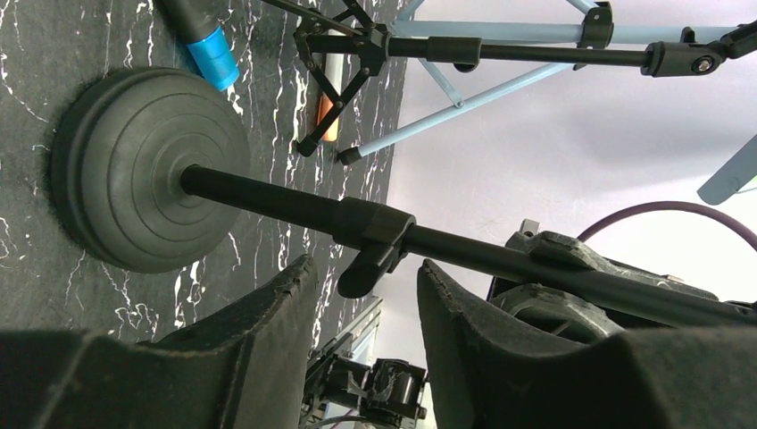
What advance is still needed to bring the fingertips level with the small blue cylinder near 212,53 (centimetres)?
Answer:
13.5
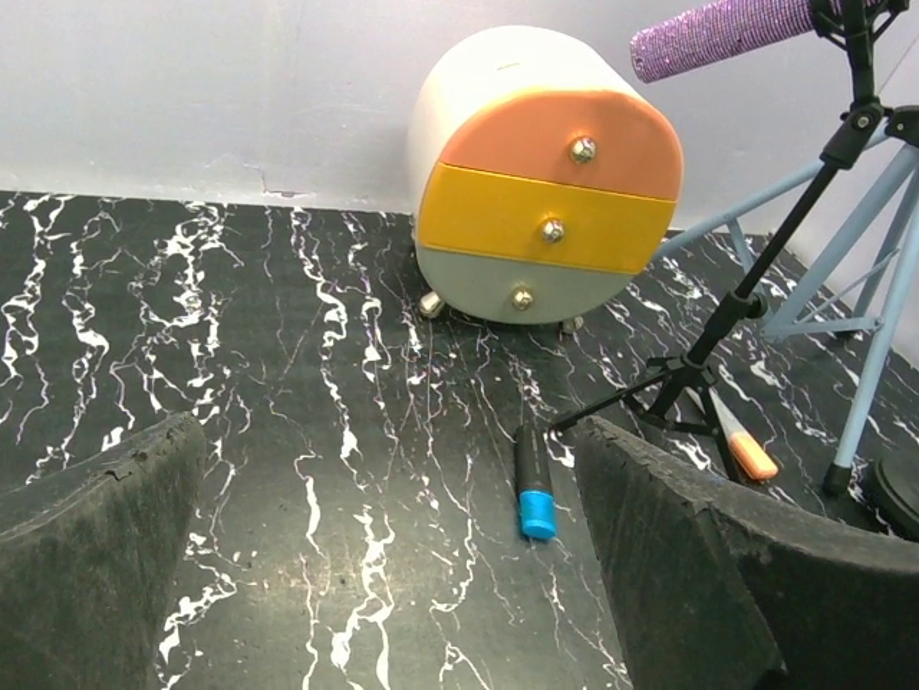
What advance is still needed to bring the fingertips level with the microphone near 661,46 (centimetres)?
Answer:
35.8
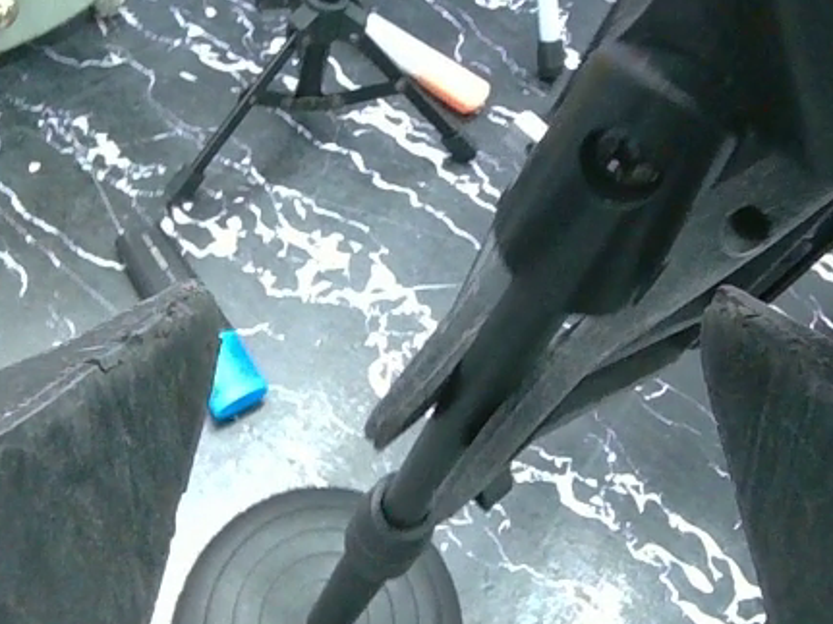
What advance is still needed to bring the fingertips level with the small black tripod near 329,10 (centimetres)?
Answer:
25.8
